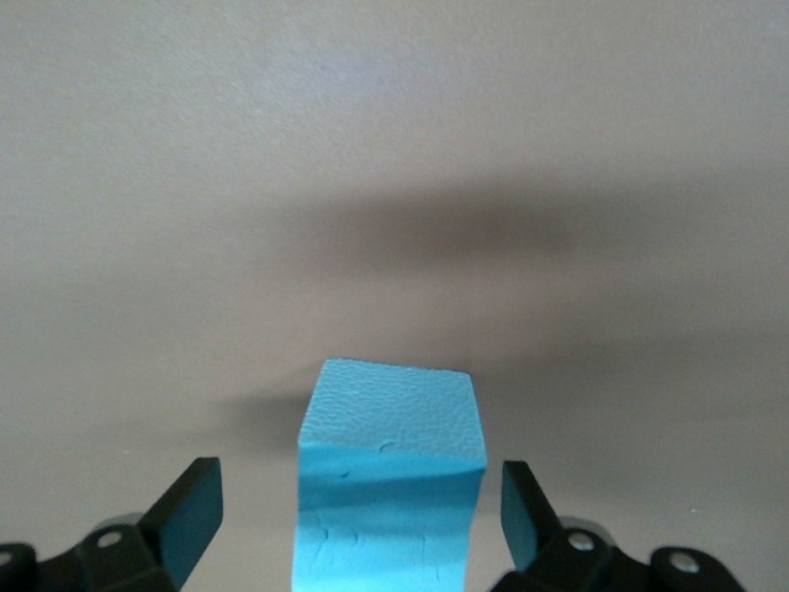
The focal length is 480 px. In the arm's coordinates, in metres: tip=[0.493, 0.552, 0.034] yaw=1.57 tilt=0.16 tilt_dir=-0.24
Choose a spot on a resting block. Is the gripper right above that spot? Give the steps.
Resting block: pixel (392, 459)
Spot straight below the gripper: (366, 471)
Gap right in the picture ≈ 0.010 m
Gap up in the picture ≈ 0.015 m
Picture right, in the arm's axes = (cos(yaw), sin(yaw)) = (cos(1.57), sin(1.57)) = (0.001, 1.000)
Picture up, in the arm's axes = (-sin(yaw), cos(yaw)) = (-1.000, 0.001)
Move = gap right * picture right + gap up * picture up = 0.010 * (0.001, 1.000) + 0.015 * (-1.000, 0.001) = (-0.015, 0.010) m
Goal = tip + move = (0.493, 0.552) + (-0.015, 0.010) = (0.478, 0.562) m
Length of the move = sqrt((-0.015)^2 + 0.010^2) = 0.018 m
Lined up (within 0.02 m)? 0.018 < 0.02, so yes
